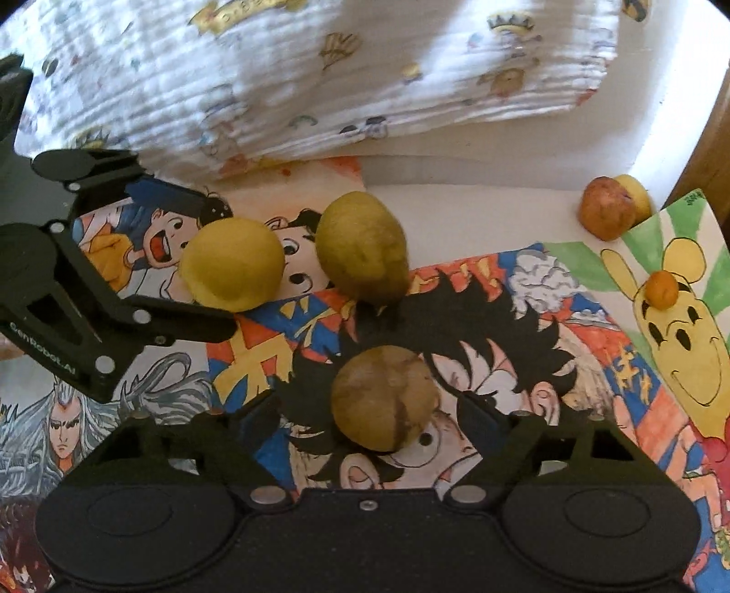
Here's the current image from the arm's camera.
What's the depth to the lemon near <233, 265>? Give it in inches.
6.6 inches
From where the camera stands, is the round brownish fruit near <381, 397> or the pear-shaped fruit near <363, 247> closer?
the round brownish fruit
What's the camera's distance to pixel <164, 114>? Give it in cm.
16.7 centimeters
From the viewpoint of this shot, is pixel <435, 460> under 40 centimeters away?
yes
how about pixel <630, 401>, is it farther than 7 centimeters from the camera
yes
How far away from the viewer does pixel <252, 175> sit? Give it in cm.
25.3 centimeters
